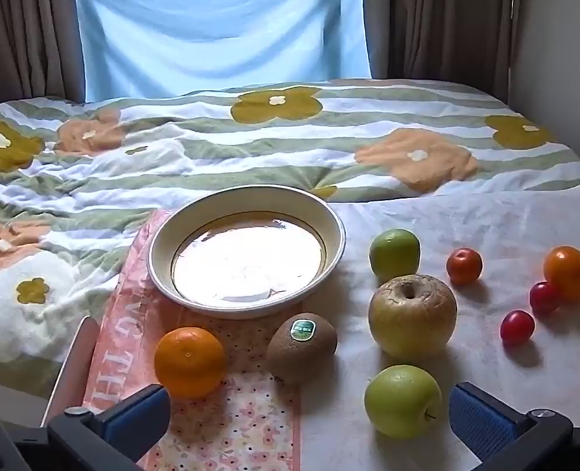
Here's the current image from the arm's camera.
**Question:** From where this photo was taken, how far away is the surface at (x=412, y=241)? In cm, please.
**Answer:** 40.0

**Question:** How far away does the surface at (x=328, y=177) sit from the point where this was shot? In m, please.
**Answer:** 0.963

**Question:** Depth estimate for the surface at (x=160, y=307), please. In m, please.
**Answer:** 0.410

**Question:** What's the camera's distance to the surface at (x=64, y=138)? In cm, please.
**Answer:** 121.9

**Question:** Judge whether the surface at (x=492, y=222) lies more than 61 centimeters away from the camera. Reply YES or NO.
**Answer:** NO

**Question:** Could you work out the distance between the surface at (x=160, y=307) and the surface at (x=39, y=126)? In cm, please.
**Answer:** 121.0

